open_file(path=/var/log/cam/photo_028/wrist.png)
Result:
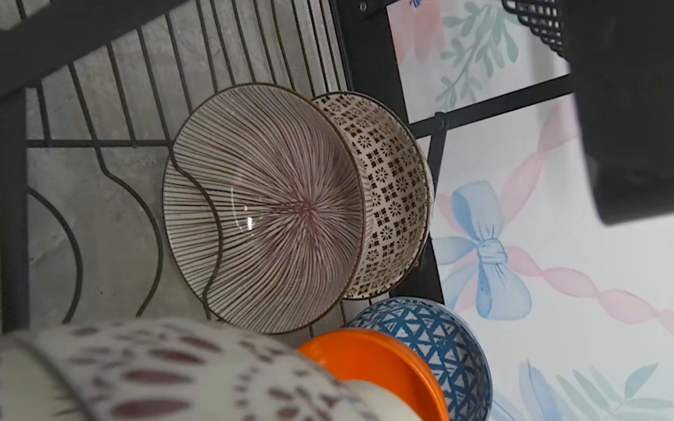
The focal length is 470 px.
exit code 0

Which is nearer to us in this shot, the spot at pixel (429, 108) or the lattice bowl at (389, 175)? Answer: lattice bowl at (389, 175)
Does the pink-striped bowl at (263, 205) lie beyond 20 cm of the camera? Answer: Yes
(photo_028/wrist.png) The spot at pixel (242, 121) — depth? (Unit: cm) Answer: 26.2
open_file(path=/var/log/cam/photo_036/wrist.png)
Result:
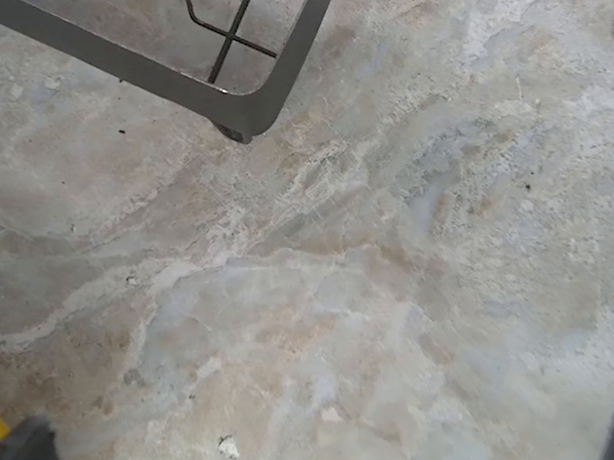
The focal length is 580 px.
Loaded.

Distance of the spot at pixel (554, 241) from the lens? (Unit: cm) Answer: 26.5
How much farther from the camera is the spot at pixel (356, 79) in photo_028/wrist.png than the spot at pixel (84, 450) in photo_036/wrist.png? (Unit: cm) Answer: 14.1
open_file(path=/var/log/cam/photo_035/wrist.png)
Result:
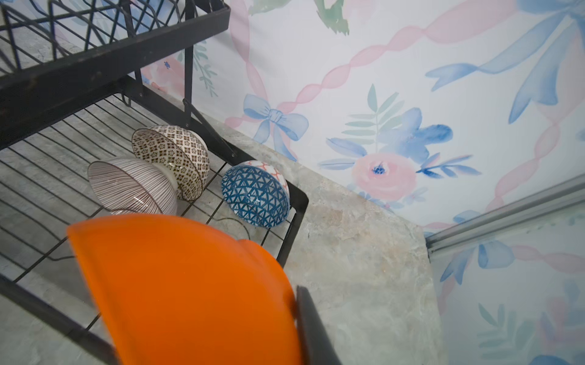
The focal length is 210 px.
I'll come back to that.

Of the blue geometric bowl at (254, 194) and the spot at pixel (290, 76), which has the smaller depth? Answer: blue geometric bowl at (254, 194)
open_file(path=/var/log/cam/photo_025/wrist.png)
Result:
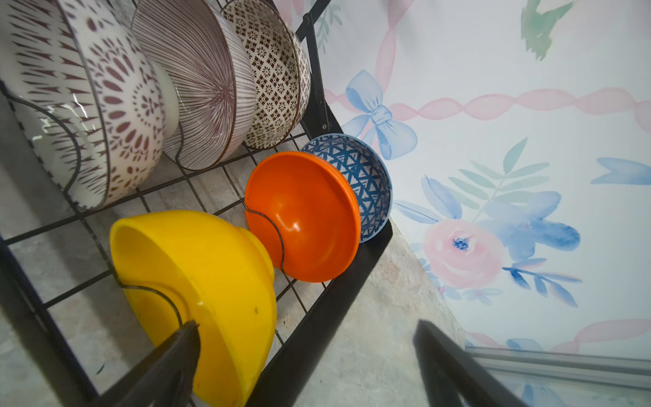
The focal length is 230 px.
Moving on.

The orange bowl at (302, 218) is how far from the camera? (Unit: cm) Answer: 22.1
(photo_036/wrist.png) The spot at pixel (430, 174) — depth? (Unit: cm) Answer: 26.5
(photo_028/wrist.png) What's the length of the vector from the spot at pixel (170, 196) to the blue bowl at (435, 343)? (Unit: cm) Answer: 17.1
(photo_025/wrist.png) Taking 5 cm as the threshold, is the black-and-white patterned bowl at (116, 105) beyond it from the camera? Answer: Yes
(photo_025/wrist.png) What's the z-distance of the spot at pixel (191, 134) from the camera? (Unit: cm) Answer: 20.5
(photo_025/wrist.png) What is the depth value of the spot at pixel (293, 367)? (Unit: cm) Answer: 16.6
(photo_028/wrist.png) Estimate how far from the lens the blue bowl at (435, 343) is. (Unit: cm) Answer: 29.2
